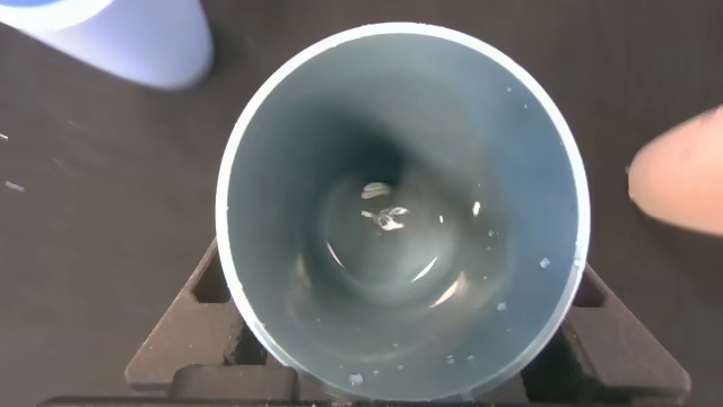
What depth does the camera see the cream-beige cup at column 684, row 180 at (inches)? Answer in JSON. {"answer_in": 7.7}
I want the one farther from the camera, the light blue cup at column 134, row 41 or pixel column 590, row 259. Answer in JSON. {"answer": "pixel column 590, row 259"}
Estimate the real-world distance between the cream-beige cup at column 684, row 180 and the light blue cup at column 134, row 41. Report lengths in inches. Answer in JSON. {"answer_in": 11.2}
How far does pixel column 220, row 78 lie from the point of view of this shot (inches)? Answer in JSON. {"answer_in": 9.4}
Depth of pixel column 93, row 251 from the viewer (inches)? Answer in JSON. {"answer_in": 9.0}
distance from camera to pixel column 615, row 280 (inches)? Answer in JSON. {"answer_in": 9.4}
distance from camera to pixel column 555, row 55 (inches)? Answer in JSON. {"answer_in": 9.7}
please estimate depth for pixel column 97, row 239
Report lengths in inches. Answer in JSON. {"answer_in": 9.1}
